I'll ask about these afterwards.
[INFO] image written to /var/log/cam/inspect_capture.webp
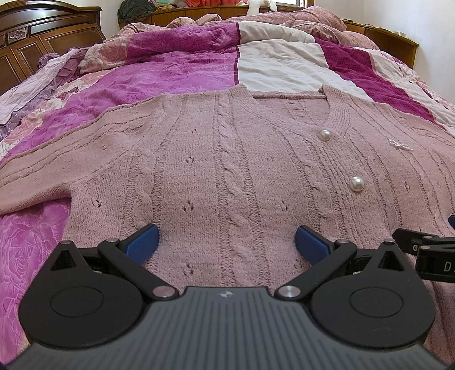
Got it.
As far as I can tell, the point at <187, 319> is 1.9 inches from the camera.
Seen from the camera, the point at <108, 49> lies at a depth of 22.7 inches.
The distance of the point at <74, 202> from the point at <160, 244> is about 3.2 inches.
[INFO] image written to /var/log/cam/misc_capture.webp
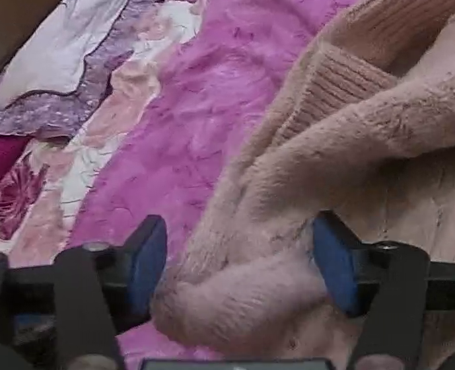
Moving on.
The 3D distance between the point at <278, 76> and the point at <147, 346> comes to 7.9 inches.
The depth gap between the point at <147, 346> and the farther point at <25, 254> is 7.8 inches.
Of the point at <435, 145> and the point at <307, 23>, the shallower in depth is the point at <435, 145>.
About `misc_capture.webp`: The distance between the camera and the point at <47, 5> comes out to 40.8 inches.
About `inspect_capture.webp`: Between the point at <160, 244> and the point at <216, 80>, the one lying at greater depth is the point at <216, 80>.
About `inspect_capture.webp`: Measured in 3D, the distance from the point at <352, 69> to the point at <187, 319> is 27.3 inches.
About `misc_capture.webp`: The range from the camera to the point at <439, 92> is 5.0 inches.
